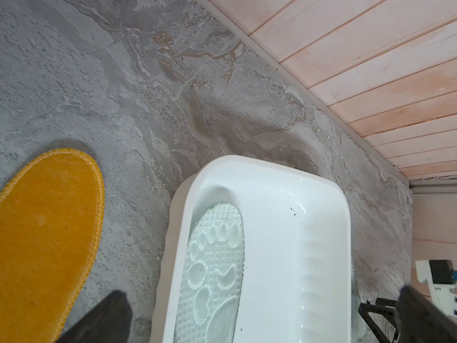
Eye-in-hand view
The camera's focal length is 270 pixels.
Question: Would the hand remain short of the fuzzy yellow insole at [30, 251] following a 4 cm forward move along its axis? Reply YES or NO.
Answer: YES

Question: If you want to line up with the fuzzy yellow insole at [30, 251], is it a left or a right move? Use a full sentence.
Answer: In this image, the fuzzy yellow insole at [30, 251] sits on the gripper's left.

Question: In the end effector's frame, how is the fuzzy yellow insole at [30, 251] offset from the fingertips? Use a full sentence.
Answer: Using the gripper's own axes, the move from the fingertips to the fuzzy yellow insole at [30, 251] is 17.5 cm to the left, 6.6 cm down and 8.4 cm forward.

